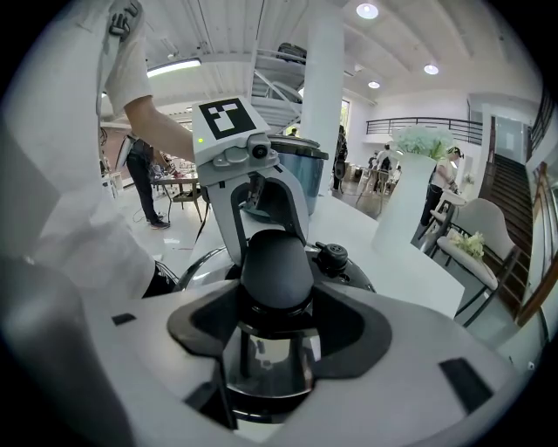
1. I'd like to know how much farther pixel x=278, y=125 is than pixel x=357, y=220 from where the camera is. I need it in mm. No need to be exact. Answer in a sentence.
The distance from the camera to pixel x=278, y=125 minus the distance to pixel x=357, y=220 comes out to 1297 mm.
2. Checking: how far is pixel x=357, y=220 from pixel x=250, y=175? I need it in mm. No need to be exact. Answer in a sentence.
The actual distance between pixel x=357, y=220 and pixel x=250, y=175 is close to 447 mm.
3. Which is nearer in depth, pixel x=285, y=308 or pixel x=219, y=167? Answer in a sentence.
Comparing how far pixel x=285, y=308 and pixel x=219, y=167 are from the camera, the nearer is pixel x=285, y=308.
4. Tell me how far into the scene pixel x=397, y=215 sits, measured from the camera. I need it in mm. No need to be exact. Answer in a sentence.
The range from the camera to pixel x=397, y=215 is 240 mm.
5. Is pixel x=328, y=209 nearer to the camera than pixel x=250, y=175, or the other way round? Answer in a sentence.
For pixel x=250, y=175 versus pixel x=328, y=209, closer to the camera is pixel x=250, y=175.
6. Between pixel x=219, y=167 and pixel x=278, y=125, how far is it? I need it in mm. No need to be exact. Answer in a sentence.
Between pixel x=278, y=125 and pixel x=219, y=167, the distance is 2115 mm.
